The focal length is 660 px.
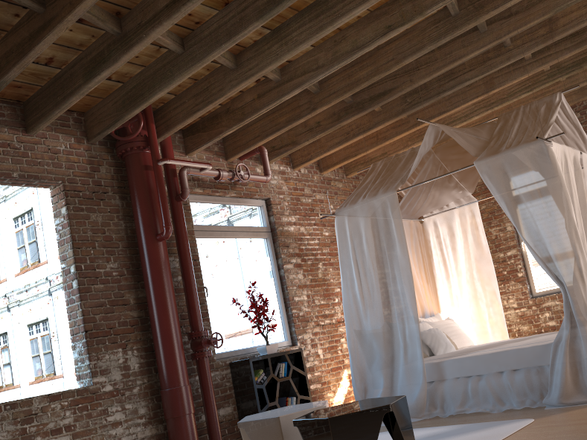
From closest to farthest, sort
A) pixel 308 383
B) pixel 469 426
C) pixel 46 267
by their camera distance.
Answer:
pixel 469 426, pixel 308 383, pixel 46 267

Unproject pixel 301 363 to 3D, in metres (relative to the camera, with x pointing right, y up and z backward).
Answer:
(0.10, -1.59, -7.20)

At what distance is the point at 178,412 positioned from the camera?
5806 millimetres

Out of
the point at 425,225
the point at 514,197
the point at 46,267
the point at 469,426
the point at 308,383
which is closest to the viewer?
the point at 469,426

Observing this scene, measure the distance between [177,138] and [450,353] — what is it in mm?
3628

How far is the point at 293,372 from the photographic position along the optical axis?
23.4 ft

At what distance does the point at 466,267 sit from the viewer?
24.8ft

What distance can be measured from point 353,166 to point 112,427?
16.6ft

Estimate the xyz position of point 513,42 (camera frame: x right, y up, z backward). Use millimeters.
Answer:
(2221, 1796, -6634)

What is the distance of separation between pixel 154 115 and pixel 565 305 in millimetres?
4196

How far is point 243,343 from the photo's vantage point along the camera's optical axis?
23.4 ft

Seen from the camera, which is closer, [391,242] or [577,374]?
[577,374]

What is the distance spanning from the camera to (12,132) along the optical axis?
571 cm

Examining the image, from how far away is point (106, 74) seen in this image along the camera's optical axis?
5133 mm

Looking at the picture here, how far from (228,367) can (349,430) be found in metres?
3.80

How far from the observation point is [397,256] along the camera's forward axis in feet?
20.0

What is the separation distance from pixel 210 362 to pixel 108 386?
1.19 meters

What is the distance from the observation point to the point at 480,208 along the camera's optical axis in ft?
30.6

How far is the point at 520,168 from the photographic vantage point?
17.7ft

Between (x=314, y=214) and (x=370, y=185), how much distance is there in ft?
6.47

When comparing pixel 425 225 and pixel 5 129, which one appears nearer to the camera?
pixel 5 129

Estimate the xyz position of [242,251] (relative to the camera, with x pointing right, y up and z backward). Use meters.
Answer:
(-0.58, -0.36, -7.52)

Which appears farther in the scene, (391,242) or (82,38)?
(391,242)
